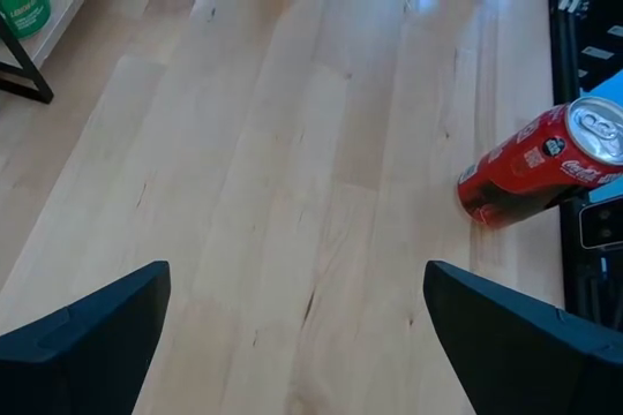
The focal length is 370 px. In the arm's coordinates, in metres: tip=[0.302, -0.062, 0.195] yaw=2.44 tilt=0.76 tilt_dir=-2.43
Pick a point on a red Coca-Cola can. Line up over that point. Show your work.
Red Coca-Cola can: at (558, 159)
Spot straight below the gripper: (236, 333)
Error right in the picture ≈ 0.213 m
Error up in the picture ≈ 0.106 m
Picture right, in the arm's axes = (cos(yaw), sin(yaw)) = (cos(2.44), sin(2.44)) = (-0.764, 0.645)
Picture up, in the arm's axes = (-sin(yaw), cos(yaw)) = (-0.645, -0.764)
Move = error right · picture right + error up · picture up = 0.213 · (-0.764, 0.645) + 0.106 · (-0.645, -0.764) = (-0.231, 0.056) m
Goal = tip + move = (0.302, -0.062) + (-0.231, 0.056) = (0.071, -0.006) m
Length of the move = √((-0.231)² + 0.056²) = 0.238 m
Lined up to begin with (within 0.02 m)? 0.238 ≥ 0.02, so no
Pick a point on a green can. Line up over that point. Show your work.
Green can: at (22, 22)
Spot straight below the gripper: (236, 333)
Error right in the picture ≈ -0.181 m
Error up in the picture ≈ 0.228 m
Picture right, in the arm's axes = (cos(yaw), sin(yaw)) = (cos(2.44), sin(2.44)) = (-0.764, 0.645)
Picture up, in the arm's axes = (-sin(yaw), cos(yaw)) = (-0.645, -0.764)
Move = error right · picture right + error up · picture up = -0.181 · (-0.764, 0.645) + 0.228 · (-0.645, -0.764) = (-0.009, -0.291) m
Goal = tip + move = (0.302, -0.062) + (-0.009, -0.291) = (0.293, -0.353) m
Length of the move = √((-0.009)² + (-0.291)²) = 0.291 m
Lined up to begin with (within 0.02 m)? 0.291 ≥ 0.02, so no
